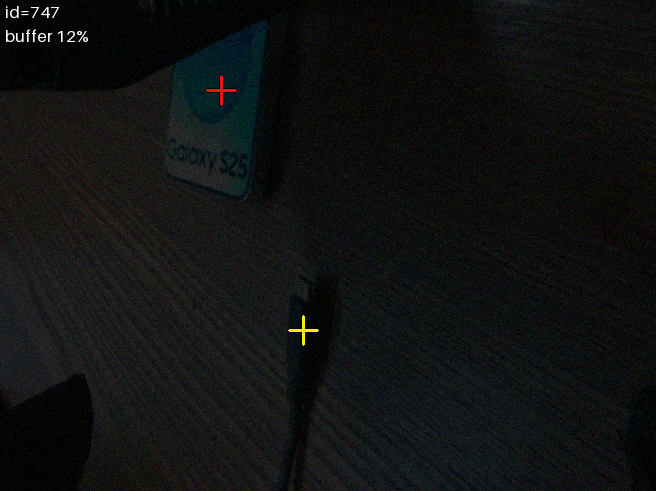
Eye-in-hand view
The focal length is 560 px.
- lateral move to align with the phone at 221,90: 51 mm to the left
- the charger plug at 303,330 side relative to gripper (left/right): left
